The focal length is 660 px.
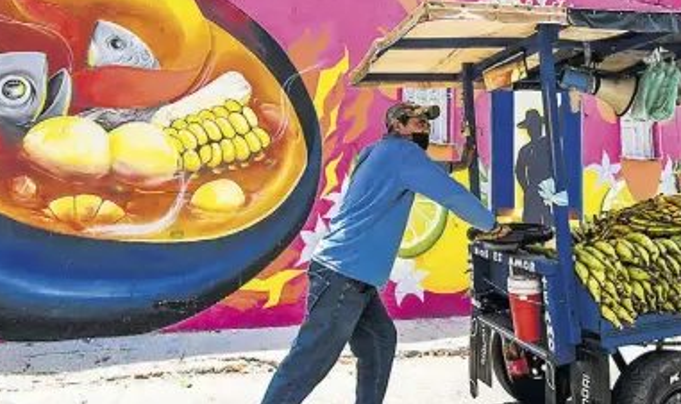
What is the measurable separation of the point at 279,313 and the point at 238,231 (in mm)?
946

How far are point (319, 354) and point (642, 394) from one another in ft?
5.34

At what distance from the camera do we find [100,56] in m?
6.14

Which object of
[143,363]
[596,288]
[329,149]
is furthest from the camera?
[329,149]

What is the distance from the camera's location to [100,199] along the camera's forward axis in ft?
20.1

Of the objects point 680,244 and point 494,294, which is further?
point 494,294

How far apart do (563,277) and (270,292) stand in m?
3.87

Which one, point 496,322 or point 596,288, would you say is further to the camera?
point 496,322

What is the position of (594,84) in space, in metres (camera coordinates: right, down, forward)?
(1.64, -0.75, 4.16)

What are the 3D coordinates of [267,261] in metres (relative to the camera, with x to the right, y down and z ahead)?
(-0.74, 0.60, 6.71)

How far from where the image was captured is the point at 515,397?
4.72m

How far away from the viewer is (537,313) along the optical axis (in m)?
3.49

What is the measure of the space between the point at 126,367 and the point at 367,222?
326cm

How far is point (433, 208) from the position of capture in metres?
7.44

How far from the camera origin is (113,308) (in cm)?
622

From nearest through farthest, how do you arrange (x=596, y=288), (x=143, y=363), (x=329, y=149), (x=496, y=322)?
(x=596, y=288) → (x=496, y=322) → (x=143, y=363) → (x=329, y=149)

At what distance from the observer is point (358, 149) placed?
717 cm

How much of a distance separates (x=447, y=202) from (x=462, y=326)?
415cm

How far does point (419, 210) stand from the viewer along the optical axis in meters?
7.37

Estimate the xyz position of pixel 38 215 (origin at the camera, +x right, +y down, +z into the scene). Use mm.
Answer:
(-2682, 115, 5969)

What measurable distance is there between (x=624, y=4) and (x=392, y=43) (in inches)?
246

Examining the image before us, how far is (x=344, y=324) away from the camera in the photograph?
11.6 feet

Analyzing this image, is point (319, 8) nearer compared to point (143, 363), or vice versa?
point (143, 363)
